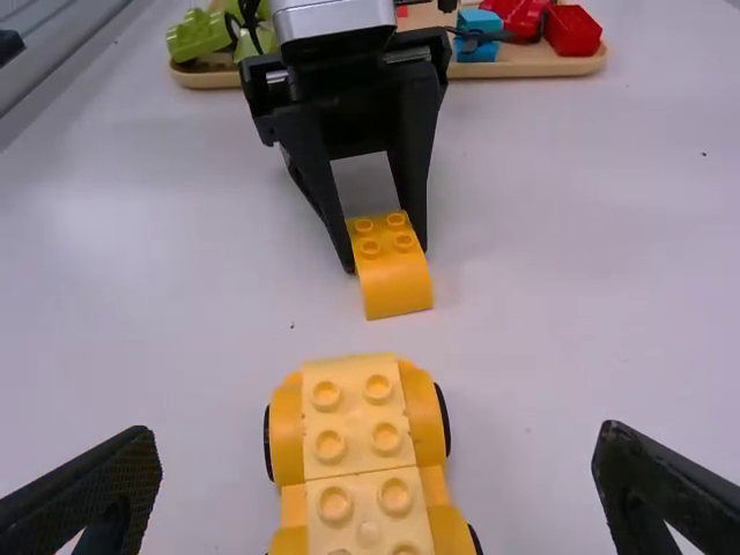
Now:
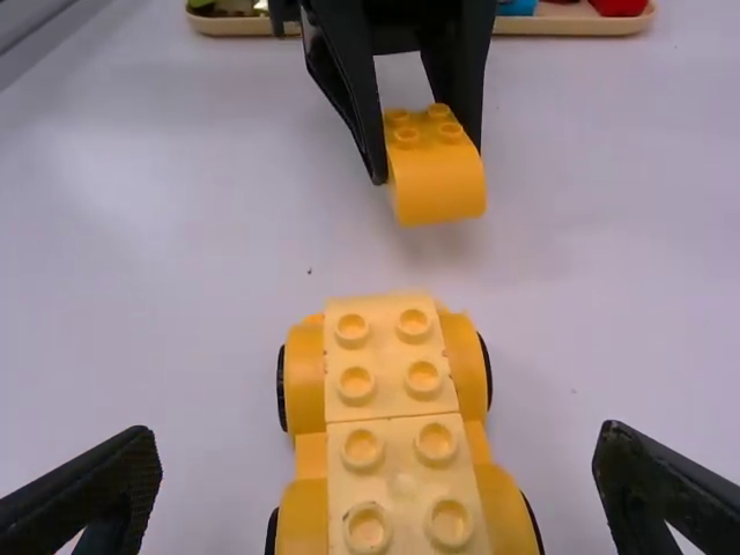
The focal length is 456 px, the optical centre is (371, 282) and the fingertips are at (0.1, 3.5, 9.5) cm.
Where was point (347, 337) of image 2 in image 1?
[321, 403]
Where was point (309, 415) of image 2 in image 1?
[292, 468]
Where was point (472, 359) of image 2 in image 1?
[430, 411]
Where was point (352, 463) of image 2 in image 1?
[326, 515]
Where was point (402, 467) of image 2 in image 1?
[367, 517]
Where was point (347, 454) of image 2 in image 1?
[322, 508]
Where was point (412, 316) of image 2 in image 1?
[376, 380]
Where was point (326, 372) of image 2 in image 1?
[304, 434]
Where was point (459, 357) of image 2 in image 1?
[419, 410]
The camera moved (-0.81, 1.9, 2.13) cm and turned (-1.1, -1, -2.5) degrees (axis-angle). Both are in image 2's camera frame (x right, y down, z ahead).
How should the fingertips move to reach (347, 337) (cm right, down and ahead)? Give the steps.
Match in image 1: (321, 403)
Lens distortion: small
Corrected for the turn = (321, 403) rotated by (1.1, 1, 2.5) degrees = (324, 391)
Disparity in y = 391 - 337 = 54 px
Pixels from centre = 391 - 282 = 109 px
Depth = (focal length × move down - pixels from centre × move ahead) / disparity = (456 × 1.9 - 109 × 2.13) / 54 = (866.4 - 232.17) / 54 = 634.23 / 54 = 11.7 cm
Right of the camera = (x - centre x) × depth / focal length = (347 - 371) × 11.7 / 456 = -0.6 cm
Down from the camera = (y - centre y) × depth / focal length = (337 - 282) × 11.7 / 456 = 1.4 cm
Offset = (right, down, depth) - fingertips = (-0.6, 1.4, 11.7) - (0.1, 3.5, 9.5) = (-0.7, -2.1, 2.2) cm
Is that point where the fingertips would close? no
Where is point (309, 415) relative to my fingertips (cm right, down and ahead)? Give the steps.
Match in image 1: (292, 468)
Lens distortion: small
Corrected for the turn = (292, 468) rotated by (1.1, 1, 2.5) degrees = (293, 454)
Disparity in y = 454 - 415 = 39 px
Pixels from centre = 454 - 282 = 172 px
Depth = (focal length × move down - pixels from centre × move ahead) / disparity = (456 × 1.9 - 172 × 2.13) / 39 = (866.4 - 366.36) / 39 = 500.04 / 39 = 12.8 cm
Right of the camera = (x - centre x) × depth / focal length = (309 - 371) × 12.8 / 456 = -1.7 cm
Down from the camera = (y - centre y) × depth / focal length = (415 - 282) × 12.8 / 456 = 3.7 cm
Offset = (right, down, depth) - fingertips = (-1.7, 3.7, 12.8) - (0.1, 3.5, 9.5) = (-1.8, 0.2, 3.3) cm
Is that point where the fingertips would close? no
